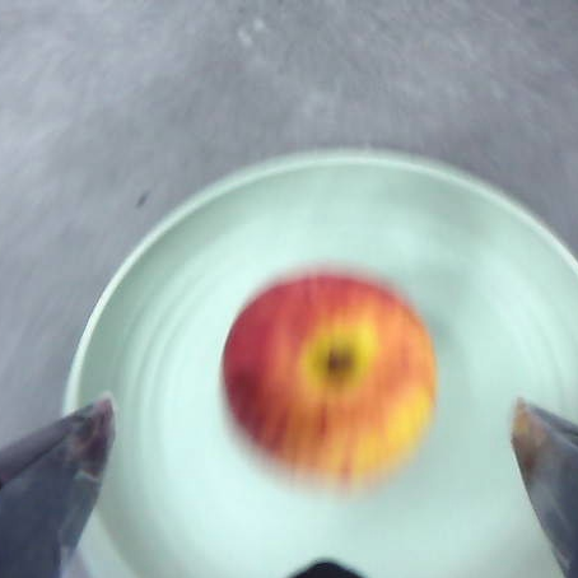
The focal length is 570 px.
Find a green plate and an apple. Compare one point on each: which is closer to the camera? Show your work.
Green plate: pixel (197, 527), depth ≈ 21.4 cm
Apple: pixel (330, 369), depth ≈ 16.2 cm
Compare the depths: 16.2 < 21.4
Answer: apple
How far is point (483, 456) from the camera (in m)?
0.213
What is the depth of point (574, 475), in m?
0.108
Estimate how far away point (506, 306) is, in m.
0.224
